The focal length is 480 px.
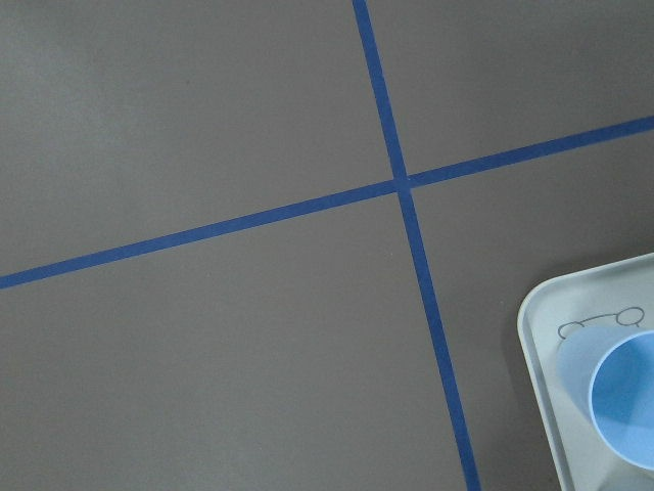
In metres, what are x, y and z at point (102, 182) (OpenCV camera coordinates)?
(-0.182, -0.053, 0.385)

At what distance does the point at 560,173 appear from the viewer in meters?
0.345

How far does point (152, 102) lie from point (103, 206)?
3.63 inches

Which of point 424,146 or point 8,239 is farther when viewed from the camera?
point 8,239

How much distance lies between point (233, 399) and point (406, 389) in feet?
0.441

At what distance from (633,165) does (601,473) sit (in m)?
0.223

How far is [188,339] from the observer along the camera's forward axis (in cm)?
37.7

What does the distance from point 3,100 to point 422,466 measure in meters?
0.448

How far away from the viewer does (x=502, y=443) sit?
350 millimetres

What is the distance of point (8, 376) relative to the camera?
1.296ft

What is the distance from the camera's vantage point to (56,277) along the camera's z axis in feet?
1.279

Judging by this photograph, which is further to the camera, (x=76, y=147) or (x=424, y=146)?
(x=76, y=147)

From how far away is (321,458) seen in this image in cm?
36.6

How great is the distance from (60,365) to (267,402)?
0.573 ft

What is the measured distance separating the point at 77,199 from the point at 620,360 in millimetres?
433

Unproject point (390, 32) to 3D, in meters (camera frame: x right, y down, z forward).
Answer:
(0.048, -0.163, 0.358)

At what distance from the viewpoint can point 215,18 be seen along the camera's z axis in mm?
373

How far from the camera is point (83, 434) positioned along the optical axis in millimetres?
388

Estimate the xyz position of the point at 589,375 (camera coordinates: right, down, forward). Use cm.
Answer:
(14.7, 7.2, 26.7)

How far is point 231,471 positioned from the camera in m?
0.374

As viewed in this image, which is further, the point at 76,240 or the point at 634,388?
the point at 76,240
